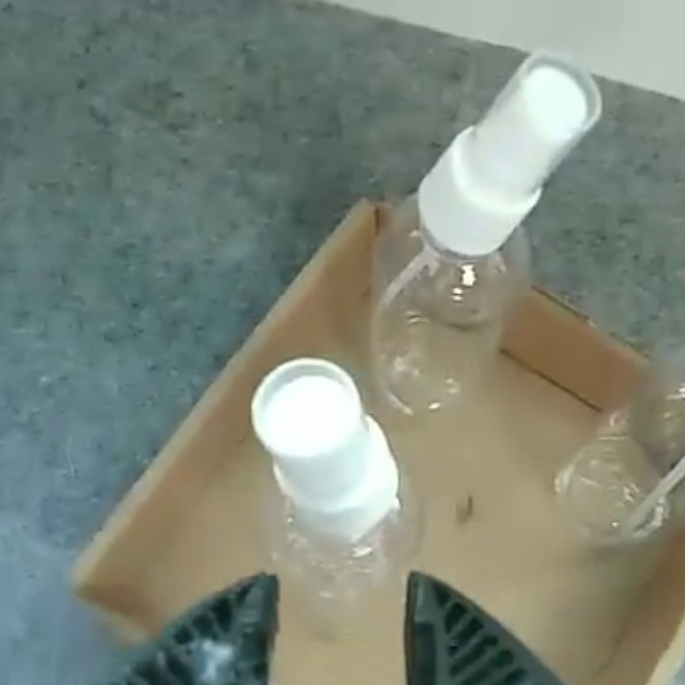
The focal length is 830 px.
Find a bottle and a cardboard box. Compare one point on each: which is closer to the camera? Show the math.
Bottle: at (453, 250), depth ≈ 18.4 cm
Cardboard box: at (617, 619), depth ≈ 26.9 cm
Compare the depths: 18.4 < 26.9
Answer: bottle
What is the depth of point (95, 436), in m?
0.284
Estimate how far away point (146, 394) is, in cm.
28.8
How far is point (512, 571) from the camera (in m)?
0.273
